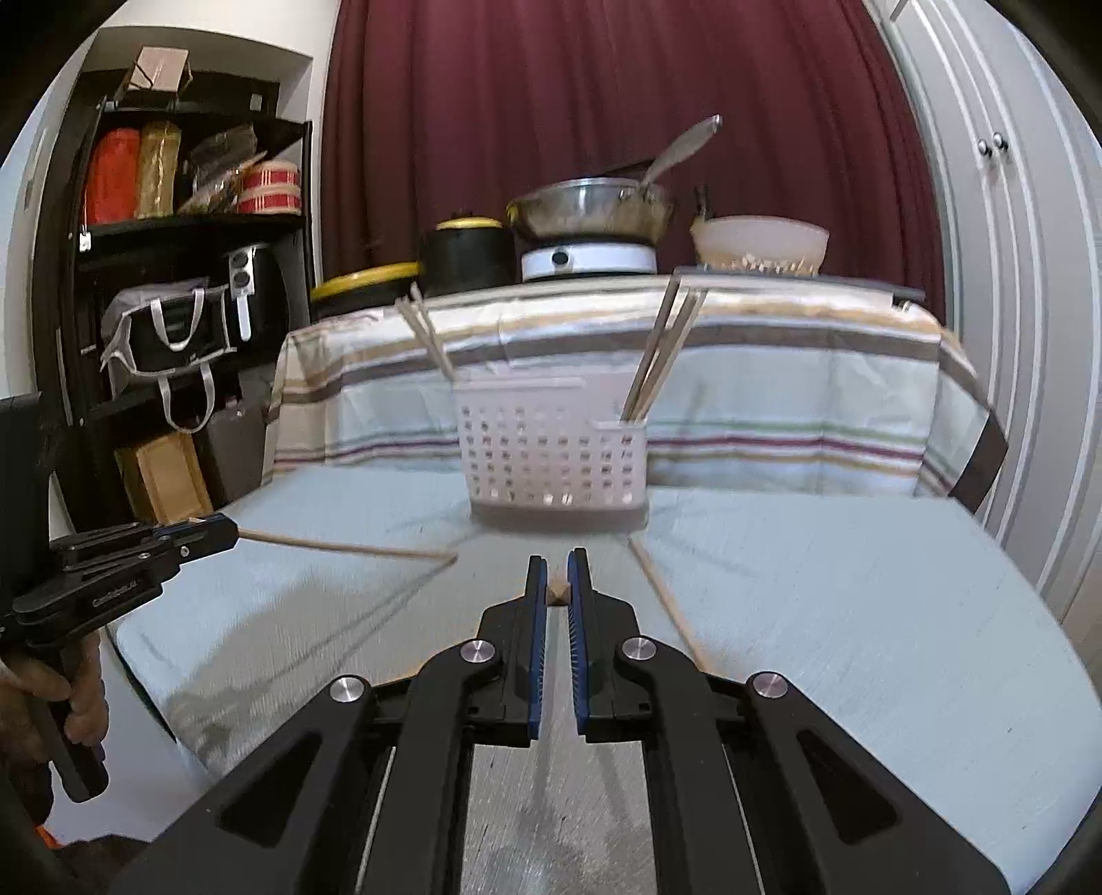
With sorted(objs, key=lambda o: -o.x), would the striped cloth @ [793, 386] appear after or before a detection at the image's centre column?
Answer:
before
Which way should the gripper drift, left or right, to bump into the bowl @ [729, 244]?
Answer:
right
